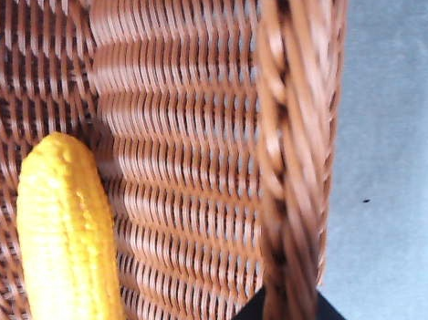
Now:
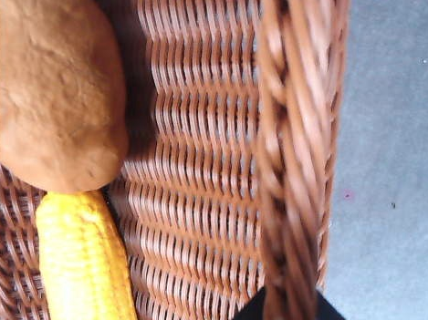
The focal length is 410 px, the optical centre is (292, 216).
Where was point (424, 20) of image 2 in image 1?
hidden
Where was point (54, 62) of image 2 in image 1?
out of view
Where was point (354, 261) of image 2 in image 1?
hidden
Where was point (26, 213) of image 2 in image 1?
out of view
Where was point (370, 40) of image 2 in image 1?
hidden
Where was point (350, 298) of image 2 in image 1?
hidden
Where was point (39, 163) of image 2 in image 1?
out of view
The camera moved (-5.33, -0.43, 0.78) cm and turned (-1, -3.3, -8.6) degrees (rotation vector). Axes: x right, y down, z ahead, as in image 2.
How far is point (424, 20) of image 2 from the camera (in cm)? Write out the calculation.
Same point in image 1: hidden, so can't triangulate
Depth ~ 31.7 cm
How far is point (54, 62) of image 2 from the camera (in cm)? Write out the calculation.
Same point in image 1: out of view, so can't triangulate
Depth ~ 16.5 cm
